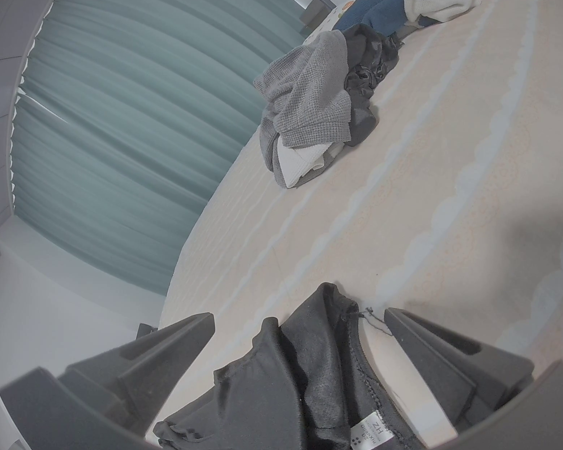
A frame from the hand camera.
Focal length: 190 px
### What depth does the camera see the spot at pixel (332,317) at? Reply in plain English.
The z-distance from the camera to the spot at pixel (332,317) is 12.0 centimetres.

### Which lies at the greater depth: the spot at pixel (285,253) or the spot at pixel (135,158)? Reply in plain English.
Between the spot at pixel (285,253) and the spot at pixel (135,158), the object deeper in the scene is the spot at pixel (135,158).

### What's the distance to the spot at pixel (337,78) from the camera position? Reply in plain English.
The spot at pixel (337,78) is at a depth of 19.2 centimetres.

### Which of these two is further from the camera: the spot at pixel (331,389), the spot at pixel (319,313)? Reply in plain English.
Of the spot at pixel (331,389) and the spot at pixel (319,313), the one sitting further away is the spot at pixel (319,313).

